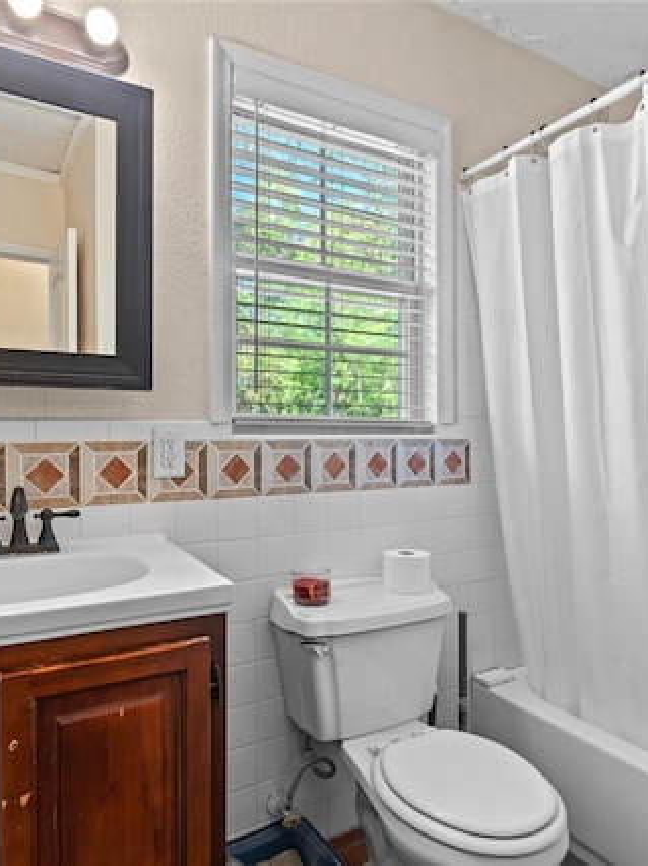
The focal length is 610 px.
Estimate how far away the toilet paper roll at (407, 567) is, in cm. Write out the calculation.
Edges: (382, 570), (430, 570)
True span ≈ 13.2 cm
Span in pixels = 430 - 382 = 48 px
Distance from the camera = focal length · true span / span in pixels = 610 · 13.2 / 48 = 167.8 cm
